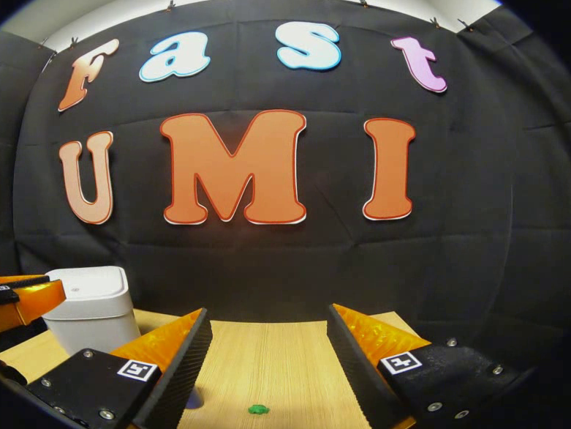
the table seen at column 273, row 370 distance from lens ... 50.7 centimetres
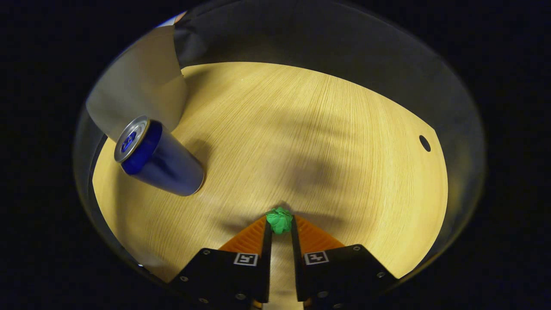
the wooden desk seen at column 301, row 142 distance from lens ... 21.7 centimetres
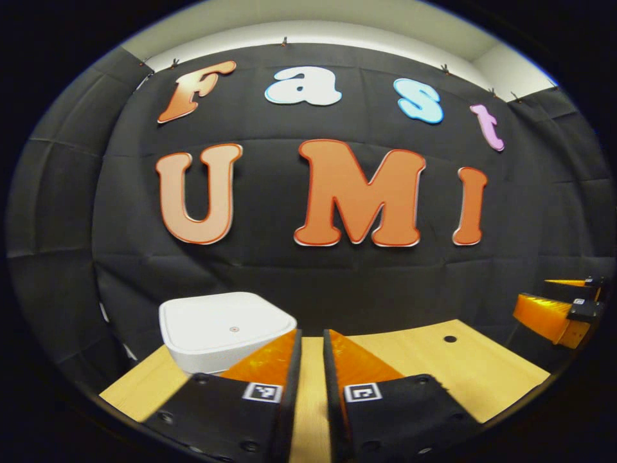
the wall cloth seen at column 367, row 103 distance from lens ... 52.5 centimetres
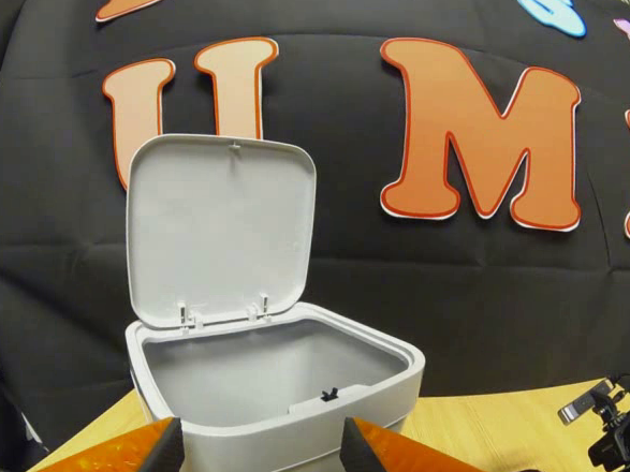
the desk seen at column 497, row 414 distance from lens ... 49.4 centimetres
